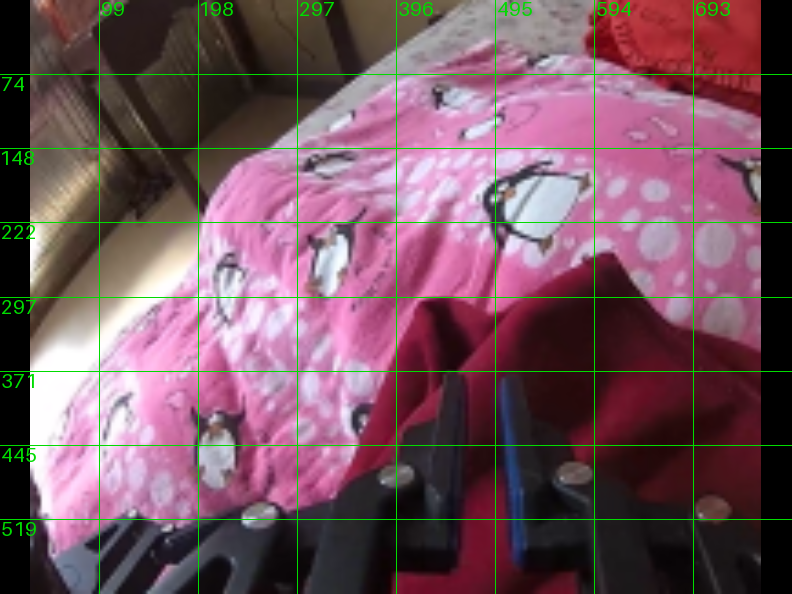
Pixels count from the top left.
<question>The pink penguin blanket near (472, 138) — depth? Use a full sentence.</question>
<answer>In this image, the depth of the pink penguin blanket near (472, 138) is roughly 27.6 cm.</answer>
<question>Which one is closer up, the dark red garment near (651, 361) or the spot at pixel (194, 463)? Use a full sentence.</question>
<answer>Depth-wise, of the dark red garment near (651, 361) and the spot at pixel (194, 463), the nearer is the dark red garment near (651, 361).</answer>
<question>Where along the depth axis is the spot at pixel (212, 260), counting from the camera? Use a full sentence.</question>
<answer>From where the picture was taken, the spot at pixel (212, 260) is about 35.1 cm away.</answer>
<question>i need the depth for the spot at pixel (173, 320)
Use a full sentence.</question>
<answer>The estimated depth of the spot at pixel (173, 320) from the camera is 34.5 cm.</answer>
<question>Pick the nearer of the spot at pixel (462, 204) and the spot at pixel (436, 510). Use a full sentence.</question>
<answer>Of the spot at pixel (462, 204) and the spot at pixel (436, 510), the shallower in depth is the spot at pixel (436, 510).</answer>
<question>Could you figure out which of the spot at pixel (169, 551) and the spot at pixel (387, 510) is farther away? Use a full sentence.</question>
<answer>Comparing the spot at pixel (387, 510) and the spot at pixel (169, 551), the more distant object is the spot at pixel (169, 551).</answer>
